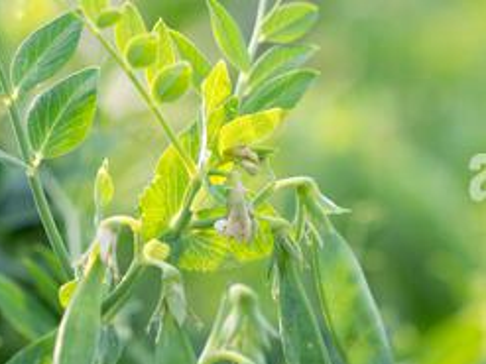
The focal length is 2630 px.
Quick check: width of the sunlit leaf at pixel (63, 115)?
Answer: 15 millimeters.
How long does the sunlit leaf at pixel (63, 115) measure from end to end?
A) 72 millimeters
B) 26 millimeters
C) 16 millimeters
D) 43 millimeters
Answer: B
